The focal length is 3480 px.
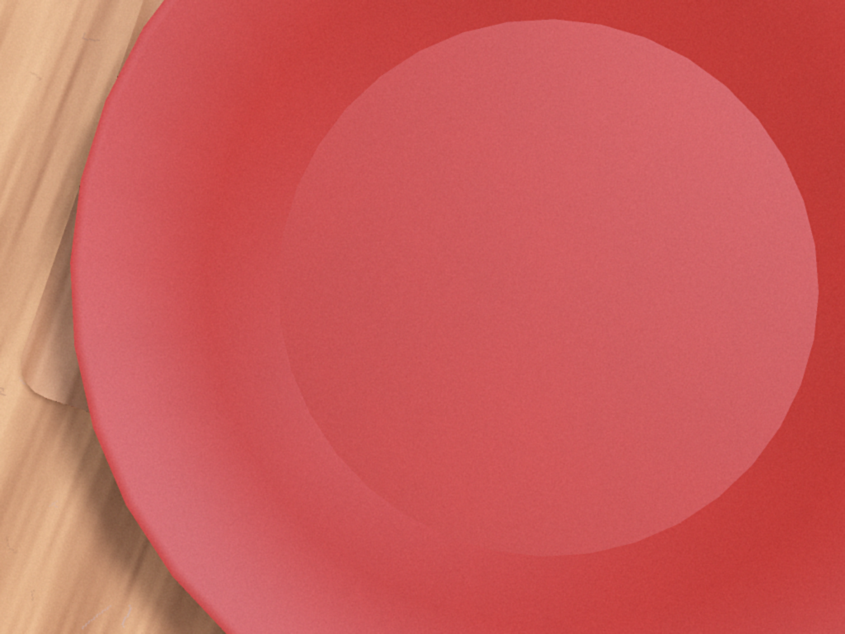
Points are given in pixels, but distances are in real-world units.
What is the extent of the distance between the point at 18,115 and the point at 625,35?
15.6 centimetres

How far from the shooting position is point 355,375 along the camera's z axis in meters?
0.876

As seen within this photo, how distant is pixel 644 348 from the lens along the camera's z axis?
0.877 metres

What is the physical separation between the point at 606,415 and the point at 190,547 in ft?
0.362

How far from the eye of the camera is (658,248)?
88.0cm

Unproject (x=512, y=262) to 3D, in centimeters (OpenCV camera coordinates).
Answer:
(2.3, -1.4, 88.0)

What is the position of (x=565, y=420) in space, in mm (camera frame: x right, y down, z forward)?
(36, 26, 875)

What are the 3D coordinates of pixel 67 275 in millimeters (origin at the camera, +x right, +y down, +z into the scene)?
(-90, -11, 883)

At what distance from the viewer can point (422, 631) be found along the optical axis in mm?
860

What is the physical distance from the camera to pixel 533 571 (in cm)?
87.0

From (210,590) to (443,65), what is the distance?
14.7 cm

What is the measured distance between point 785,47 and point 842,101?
0.020 m

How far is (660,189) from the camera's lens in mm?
882

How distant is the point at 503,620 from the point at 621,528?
1.50 inches

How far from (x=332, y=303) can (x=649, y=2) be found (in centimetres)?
11.1

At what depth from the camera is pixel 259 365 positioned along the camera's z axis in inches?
34.40

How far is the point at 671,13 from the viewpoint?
884 mm

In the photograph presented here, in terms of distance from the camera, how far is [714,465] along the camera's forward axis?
87.4 cm
